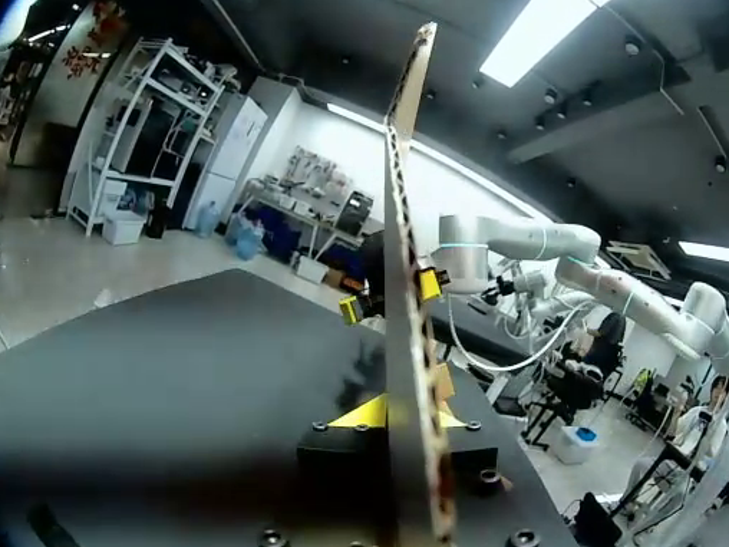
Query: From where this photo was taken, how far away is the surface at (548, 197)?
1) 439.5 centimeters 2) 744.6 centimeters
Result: 1) 439.5 centimeters
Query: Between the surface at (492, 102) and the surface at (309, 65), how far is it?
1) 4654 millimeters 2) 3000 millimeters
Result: 2) 3000 millimeters
